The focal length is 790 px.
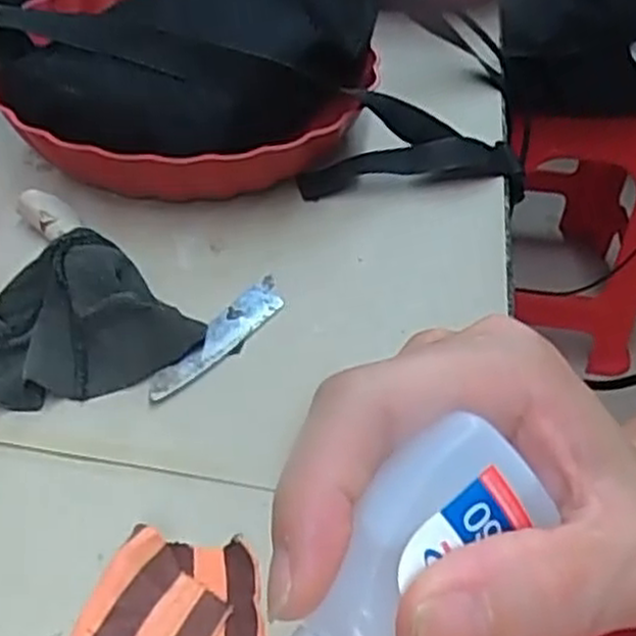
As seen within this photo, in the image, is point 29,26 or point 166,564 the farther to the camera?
point 29,26

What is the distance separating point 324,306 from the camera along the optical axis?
427 mm

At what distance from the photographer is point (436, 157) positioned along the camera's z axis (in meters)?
0.514

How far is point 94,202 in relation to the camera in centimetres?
47.4

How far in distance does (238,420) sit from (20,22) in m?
0.263

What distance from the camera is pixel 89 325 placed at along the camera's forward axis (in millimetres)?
379

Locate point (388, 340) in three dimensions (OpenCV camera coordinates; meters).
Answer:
(0.037, 0.012, 0.418)

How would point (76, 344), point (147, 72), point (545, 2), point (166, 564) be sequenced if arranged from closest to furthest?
point (166, 564) → point (76, 344) → point (147, 72) → point (545, 2)

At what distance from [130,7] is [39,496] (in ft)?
0.907

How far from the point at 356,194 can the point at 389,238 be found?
3.9 centimetres

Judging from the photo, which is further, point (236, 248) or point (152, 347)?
point (236, 248)

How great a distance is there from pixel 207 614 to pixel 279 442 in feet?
0.284

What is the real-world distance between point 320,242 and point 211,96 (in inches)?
4.11

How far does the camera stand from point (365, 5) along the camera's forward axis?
0.547 meters

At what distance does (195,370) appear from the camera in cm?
38.9

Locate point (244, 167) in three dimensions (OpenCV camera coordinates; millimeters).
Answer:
(-42, -85, 449)

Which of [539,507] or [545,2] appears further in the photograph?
[545,2]

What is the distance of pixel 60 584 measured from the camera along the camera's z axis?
1.028ft

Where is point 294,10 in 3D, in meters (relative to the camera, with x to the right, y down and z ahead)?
(-0.014, -0.185, 0.481)

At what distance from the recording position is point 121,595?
0.296 meters

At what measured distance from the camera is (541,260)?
4.936 feet

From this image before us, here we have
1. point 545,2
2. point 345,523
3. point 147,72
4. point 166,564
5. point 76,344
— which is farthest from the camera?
point 545,2

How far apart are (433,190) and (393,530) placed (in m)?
0.385
